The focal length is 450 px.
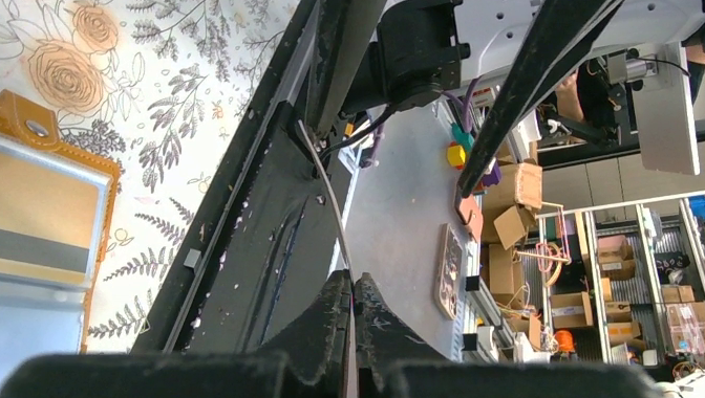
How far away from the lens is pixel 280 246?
37.9 centimetres

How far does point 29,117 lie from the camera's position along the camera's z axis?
207 millimetres

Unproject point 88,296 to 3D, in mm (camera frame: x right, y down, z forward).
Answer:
(-137, 51, 232)

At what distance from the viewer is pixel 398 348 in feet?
0.266

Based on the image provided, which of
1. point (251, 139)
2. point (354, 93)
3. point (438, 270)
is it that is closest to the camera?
point (251, 139)

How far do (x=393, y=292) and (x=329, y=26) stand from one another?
0.451m

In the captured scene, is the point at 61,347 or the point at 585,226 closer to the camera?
the point at 61,347

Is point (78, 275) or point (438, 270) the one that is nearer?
point (78, 275)

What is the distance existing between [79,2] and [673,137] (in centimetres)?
105.0

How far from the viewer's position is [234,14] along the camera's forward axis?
387mm

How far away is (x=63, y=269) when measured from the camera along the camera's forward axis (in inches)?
8.59

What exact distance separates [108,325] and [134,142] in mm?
110

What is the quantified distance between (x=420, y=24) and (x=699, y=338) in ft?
13.111

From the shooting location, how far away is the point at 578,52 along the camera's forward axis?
0.157 meters

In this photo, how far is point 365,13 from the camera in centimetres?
14.2

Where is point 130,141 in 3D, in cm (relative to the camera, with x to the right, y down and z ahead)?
(-13.6, -3.5, 27.9)

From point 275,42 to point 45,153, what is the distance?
25.4 centimetres

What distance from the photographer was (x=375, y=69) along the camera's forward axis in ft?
1.402

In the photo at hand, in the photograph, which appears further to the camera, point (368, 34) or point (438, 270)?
point (438, 270)

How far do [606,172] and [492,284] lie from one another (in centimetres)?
217.2

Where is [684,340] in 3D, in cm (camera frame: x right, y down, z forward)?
(250.5, 107.0, 328.1)

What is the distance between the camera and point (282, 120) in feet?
1.357

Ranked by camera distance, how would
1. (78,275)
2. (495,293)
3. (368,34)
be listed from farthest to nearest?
(495,293) → (78,275) → (368,34)
